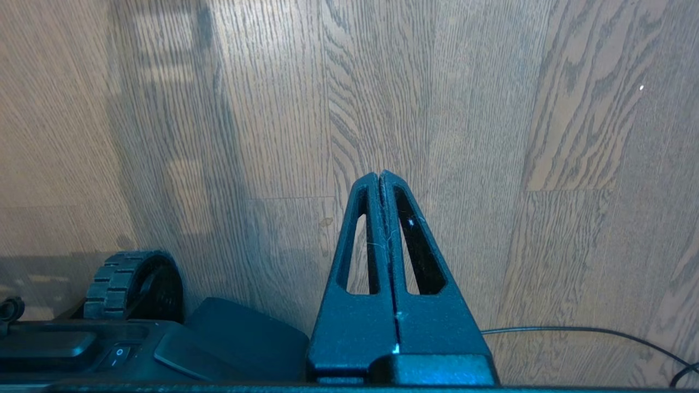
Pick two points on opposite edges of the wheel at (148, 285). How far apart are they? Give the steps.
Physical size ≈ 12.0 cm
Edges: (91, 284), (182, 286)
Size in pixels = √((182 − 91)² + (286 − 284)²) = 91 px
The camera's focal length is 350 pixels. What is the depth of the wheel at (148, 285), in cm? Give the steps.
Distance = focal length × physical size / size in pixels = 350 × 12.0 / 91 = 46.2 cm
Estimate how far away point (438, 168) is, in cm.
46.2
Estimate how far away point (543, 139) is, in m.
0.439
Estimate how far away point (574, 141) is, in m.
0.440
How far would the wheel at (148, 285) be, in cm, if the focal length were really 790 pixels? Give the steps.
Distance = focal length × physical size / size in pixels = 790 × 12.0 / 91 = 104.2 cm
